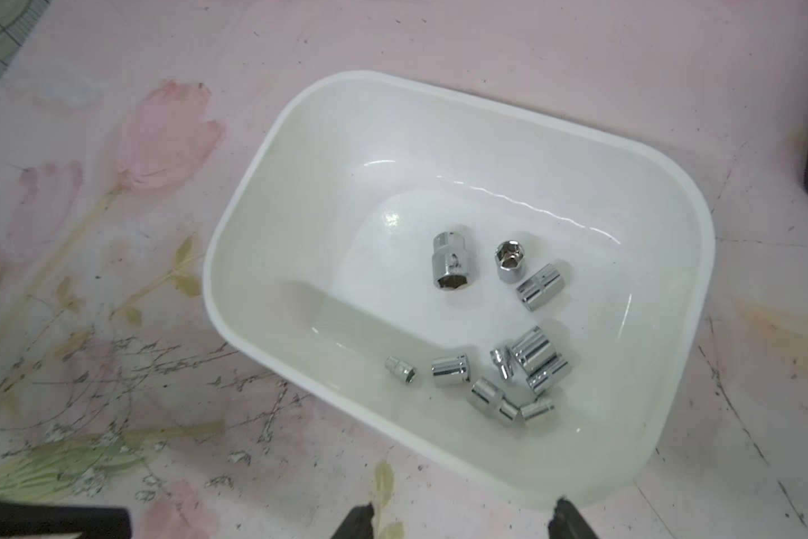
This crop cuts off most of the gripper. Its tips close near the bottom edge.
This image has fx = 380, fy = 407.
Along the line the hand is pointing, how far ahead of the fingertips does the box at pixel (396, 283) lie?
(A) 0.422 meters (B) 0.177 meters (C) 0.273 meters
B

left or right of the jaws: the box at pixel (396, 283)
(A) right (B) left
B

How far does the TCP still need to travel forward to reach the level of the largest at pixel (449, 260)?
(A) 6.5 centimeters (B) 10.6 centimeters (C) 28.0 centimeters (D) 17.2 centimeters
D

